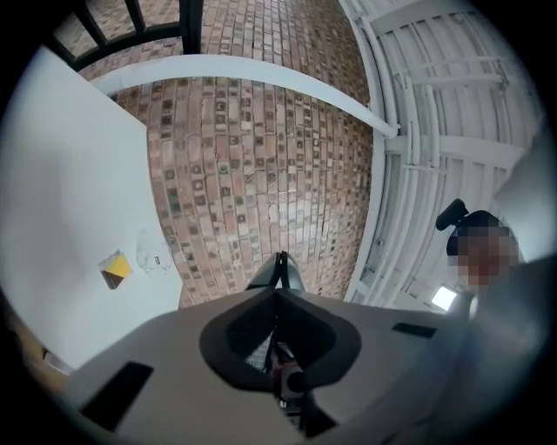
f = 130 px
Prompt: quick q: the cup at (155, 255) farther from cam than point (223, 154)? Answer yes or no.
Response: no

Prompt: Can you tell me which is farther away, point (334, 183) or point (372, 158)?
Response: point (372, 158)

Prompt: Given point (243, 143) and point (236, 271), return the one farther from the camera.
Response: point (236, 271)

